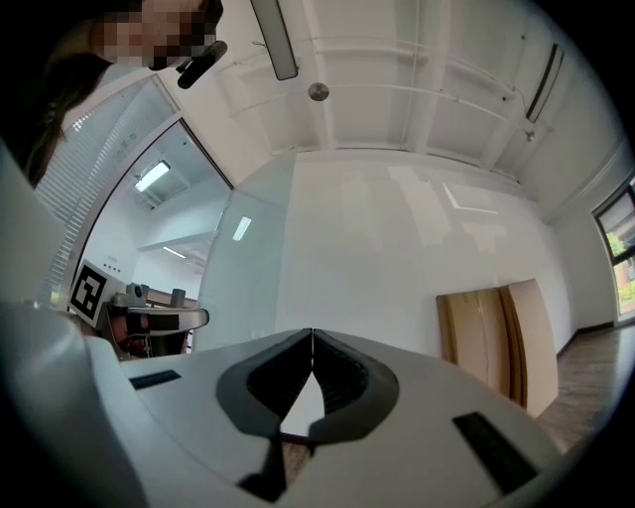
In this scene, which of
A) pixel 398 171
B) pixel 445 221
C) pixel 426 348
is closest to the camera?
pixel 426 348

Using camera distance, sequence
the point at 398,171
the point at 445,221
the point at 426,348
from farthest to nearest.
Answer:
the point at 398,171 → the point at 445,221 → the point at 426,348

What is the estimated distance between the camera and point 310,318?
112.5cm

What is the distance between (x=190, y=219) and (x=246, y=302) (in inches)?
98.85

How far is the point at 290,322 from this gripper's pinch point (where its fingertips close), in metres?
1.16

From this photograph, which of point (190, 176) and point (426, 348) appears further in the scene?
point (190, 176)

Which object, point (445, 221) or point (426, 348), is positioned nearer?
point (426, 348)

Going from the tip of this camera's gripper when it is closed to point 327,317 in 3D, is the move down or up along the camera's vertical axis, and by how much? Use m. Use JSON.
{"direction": "down", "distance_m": 0.427}

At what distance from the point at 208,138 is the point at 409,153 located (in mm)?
2678

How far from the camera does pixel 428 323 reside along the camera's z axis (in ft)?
3.02

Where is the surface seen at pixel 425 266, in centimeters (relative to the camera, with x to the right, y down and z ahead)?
(92.6, 9.7, 109.4)

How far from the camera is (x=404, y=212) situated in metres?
1.32

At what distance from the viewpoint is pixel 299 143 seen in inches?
89.80

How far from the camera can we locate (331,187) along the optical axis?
1.65 metres

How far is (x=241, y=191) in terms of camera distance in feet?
4.20

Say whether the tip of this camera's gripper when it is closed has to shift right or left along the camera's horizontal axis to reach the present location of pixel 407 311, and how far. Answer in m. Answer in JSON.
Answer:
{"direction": "right", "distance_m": 0.709}

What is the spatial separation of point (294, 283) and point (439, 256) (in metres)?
1.30

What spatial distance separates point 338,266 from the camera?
1.25 meters

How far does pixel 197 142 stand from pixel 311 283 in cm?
158.5

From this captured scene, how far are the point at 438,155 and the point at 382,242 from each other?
2.18m

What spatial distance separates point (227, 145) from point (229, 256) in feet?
4.18

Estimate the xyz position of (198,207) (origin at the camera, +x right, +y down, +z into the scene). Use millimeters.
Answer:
(-2079, -844, 2229)

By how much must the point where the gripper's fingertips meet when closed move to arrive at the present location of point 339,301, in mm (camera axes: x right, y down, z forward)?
(201, 310, 1029)

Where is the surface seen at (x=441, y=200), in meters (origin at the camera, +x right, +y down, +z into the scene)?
(1.372, -0.589, 1.297)

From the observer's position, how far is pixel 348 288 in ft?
3.81

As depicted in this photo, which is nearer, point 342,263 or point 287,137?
point 342,263

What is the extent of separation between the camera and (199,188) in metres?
2.52
